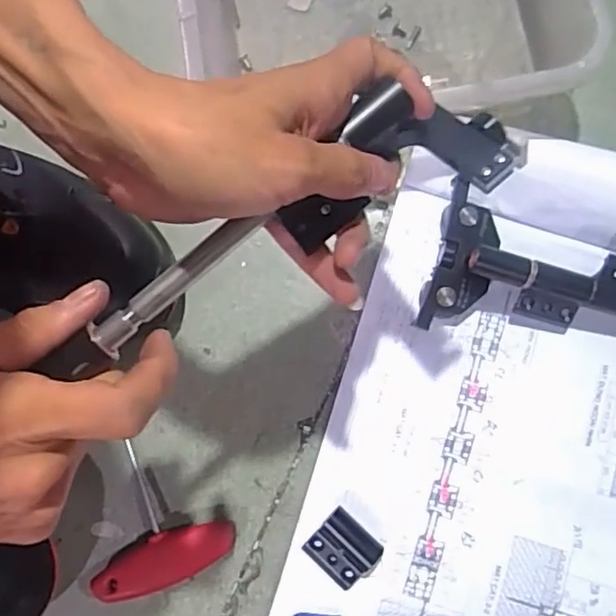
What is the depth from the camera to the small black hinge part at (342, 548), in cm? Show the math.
Edge pixels: (320, 525), (369, 574)
Real size parallel to the image plane: about 4.6 cm
Size in pixels = sqrt((369 - 320)^2 + (574 - 525)^2) = 69 px
Focal length: about 620 px
Depth = focal length * real size / size in pixels = 620 * 4.6 / 69 = 41.3 cm
